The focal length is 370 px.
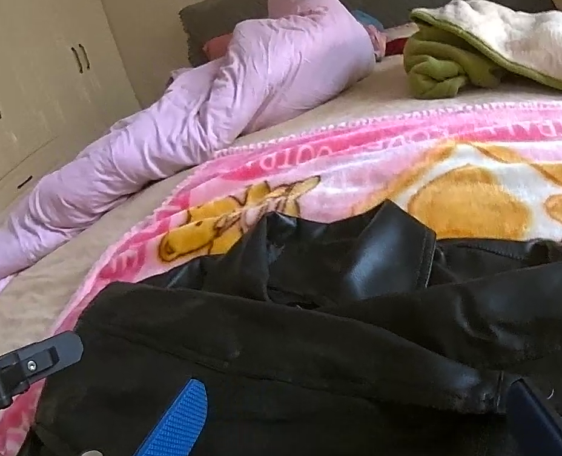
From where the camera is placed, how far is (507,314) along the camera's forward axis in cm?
16.8

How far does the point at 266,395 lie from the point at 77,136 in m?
2.560

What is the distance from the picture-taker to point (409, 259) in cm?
25.6

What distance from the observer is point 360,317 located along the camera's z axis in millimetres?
216

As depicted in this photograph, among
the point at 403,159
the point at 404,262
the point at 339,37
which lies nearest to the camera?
the point at 404,262

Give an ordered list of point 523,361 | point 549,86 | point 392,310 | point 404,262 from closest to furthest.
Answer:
1. point 523,361
2. point 392,310
3. point 404,262
4. point 549,86

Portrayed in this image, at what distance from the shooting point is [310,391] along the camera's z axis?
0.598ft

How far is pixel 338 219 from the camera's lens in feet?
1.263

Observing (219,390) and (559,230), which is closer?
(219,390)

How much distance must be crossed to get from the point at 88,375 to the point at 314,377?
0.623ft

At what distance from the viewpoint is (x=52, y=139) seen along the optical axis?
2.029 metres

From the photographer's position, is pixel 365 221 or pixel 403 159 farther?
pixel 403 159

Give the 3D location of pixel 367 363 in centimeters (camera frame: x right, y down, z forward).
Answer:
(4.3, 6.9, 17.8)

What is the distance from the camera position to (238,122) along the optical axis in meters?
0.847

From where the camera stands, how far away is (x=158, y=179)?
862 millimetres

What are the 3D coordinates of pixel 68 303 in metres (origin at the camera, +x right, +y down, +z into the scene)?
(-0.318, 0.096, 0.473)

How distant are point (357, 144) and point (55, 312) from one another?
1.761 feet

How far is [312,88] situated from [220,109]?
0.826ft

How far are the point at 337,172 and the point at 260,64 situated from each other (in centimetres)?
49.0

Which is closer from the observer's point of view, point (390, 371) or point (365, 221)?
point (390, 371)

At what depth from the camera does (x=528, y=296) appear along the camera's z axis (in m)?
0.169

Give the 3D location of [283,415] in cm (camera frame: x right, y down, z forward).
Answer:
(-0.2, 9.7, 17.7)

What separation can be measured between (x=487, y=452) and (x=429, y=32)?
0.869 m
